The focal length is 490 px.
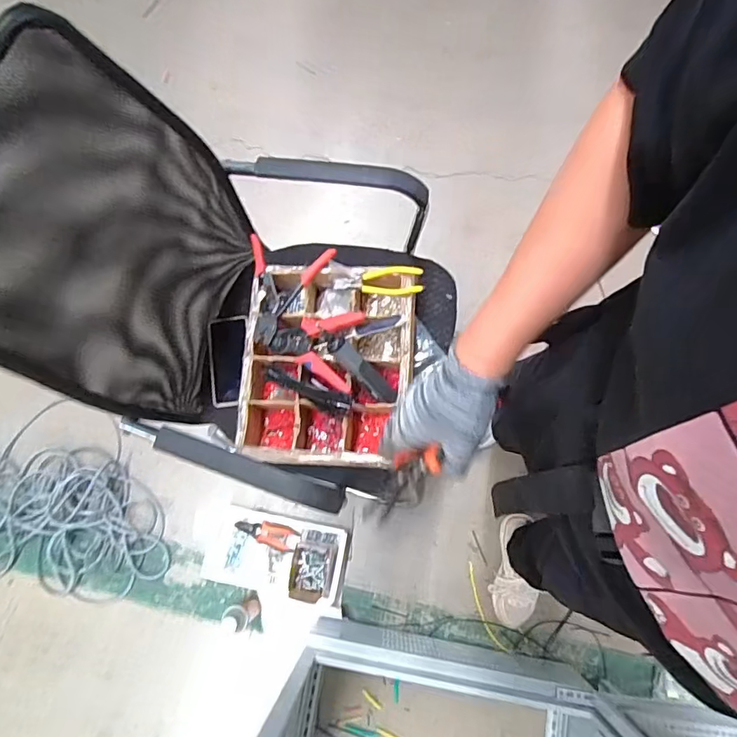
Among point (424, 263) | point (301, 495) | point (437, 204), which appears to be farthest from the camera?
point (437, 204)

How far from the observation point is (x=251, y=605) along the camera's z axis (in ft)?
3.833

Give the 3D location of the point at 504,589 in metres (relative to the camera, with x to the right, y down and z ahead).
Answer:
(0.311, 0.504, 1.118)

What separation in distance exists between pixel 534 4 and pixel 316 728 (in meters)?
2.153

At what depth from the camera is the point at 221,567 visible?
118.6 cm

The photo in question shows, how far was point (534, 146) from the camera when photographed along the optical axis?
55.93 inches

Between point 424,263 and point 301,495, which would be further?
point 424,263

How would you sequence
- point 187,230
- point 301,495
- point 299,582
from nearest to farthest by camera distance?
point 301,495
point 187,230
point 299,582

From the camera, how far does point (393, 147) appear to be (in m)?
1.441

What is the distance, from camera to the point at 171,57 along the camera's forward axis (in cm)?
161.6

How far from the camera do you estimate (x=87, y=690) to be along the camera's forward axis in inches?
45.68

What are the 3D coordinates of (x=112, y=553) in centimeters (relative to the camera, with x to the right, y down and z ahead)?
(-62.3, 45.1, 119.2)

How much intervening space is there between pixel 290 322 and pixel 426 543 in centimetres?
68.4

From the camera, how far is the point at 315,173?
76.5 cm

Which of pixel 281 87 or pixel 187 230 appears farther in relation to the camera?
pixel 281 87

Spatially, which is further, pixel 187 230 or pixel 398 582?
pixel 398 582

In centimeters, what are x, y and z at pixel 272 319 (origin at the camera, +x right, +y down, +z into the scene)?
(-15.8, -8.1, 80.4)

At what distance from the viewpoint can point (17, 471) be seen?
1255mm

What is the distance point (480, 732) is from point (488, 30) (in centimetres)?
203.1

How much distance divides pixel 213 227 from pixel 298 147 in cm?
72.3

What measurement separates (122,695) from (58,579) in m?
0.314

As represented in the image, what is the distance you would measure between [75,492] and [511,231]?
1328mm

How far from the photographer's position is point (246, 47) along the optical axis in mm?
1636
